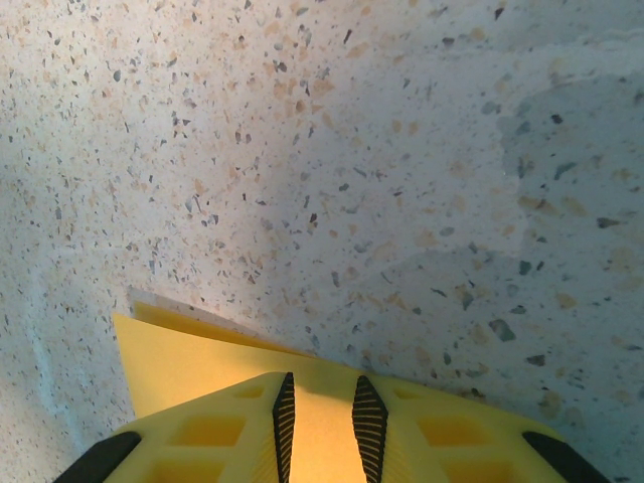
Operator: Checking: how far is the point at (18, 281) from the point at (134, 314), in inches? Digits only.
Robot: 3
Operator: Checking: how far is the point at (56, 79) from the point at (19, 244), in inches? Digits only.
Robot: 3
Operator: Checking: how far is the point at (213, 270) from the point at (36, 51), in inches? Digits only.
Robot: 4
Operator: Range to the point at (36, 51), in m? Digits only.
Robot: 0.13
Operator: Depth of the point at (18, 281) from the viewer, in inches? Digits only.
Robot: 7
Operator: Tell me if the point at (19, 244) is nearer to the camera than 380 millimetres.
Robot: Yes
